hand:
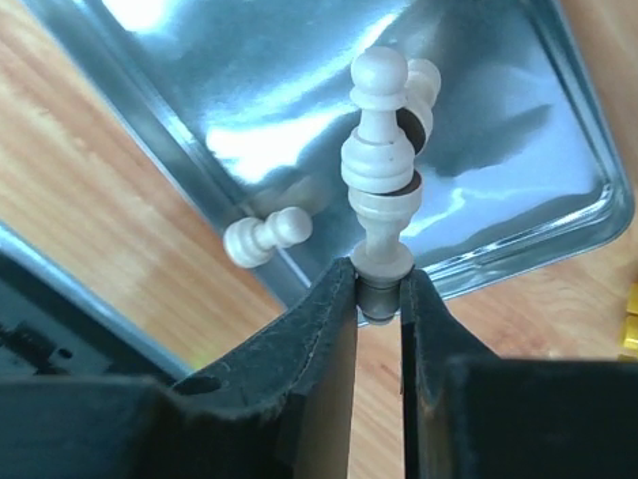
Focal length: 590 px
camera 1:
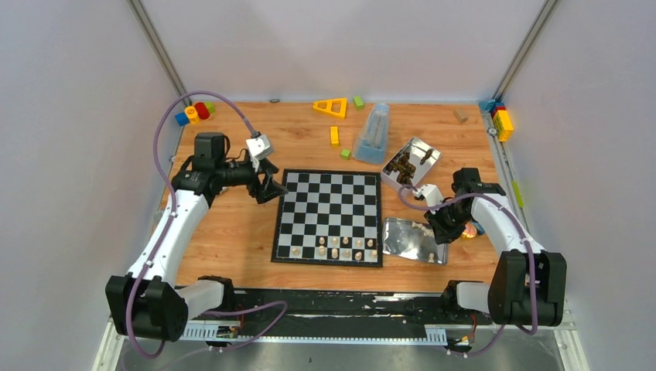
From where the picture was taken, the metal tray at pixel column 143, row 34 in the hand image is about 17.1 cm away.
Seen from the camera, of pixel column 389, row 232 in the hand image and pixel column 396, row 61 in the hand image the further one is pixel column 389, row 232 in the hand image.
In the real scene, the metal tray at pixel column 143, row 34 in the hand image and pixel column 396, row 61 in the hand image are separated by 9.3 cm, point to point.
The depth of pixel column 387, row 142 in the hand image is 11.7 cm.
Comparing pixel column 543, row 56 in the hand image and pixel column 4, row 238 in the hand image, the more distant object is pixel column 4, row 238 in the hand image.
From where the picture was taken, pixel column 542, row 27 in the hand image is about 13.8 cm away.
